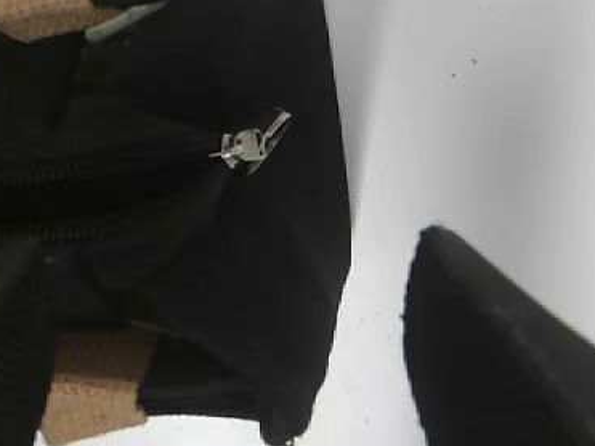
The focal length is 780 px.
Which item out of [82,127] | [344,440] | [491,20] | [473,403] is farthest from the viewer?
[344,440]

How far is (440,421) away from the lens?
11.2cm

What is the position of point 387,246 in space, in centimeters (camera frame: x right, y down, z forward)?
(3.9, 1.0, 35.5)

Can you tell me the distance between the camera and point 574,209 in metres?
0.346

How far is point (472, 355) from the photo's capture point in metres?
0.099

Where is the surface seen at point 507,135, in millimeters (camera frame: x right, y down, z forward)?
(89, -37, 339)

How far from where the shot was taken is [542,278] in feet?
1.164

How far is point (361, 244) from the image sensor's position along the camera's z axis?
356mm

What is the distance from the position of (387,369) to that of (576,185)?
116 millimetres

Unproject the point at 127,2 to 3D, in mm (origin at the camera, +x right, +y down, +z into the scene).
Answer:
(-35, -45, 157)

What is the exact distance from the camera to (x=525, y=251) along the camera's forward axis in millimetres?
352

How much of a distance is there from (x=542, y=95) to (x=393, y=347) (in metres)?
0.128

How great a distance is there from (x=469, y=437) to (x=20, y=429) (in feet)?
0.190

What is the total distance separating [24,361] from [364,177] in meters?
0.253

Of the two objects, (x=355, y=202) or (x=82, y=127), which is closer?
(x=82, y=127)

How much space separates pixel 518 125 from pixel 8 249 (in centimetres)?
26.8

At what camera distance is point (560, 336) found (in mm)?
94

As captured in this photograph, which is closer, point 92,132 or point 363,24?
point 92,132

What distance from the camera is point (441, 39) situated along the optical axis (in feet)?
1.083

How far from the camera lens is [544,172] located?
34.3cm

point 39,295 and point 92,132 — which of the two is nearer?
point 39,295

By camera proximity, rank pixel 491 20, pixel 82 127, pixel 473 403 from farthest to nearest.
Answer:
1. pixel 491 20
2. pixel 82 127
3. pixel 473 403

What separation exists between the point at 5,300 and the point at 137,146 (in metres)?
0.084
